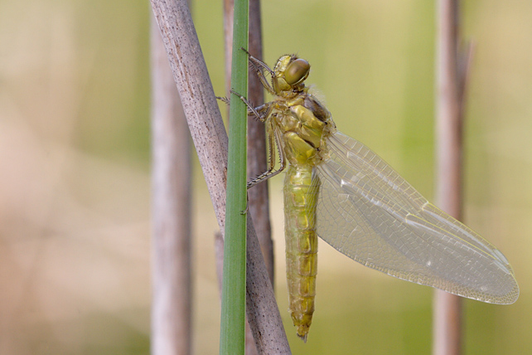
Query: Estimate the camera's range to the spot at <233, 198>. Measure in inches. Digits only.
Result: 2.1
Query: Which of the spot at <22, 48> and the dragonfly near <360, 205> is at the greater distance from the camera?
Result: spot at <22, 48>
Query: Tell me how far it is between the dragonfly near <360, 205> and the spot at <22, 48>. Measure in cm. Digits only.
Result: 8.8
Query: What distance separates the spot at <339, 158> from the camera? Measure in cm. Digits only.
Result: 10.4
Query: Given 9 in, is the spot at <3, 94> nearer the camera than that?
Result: Yes
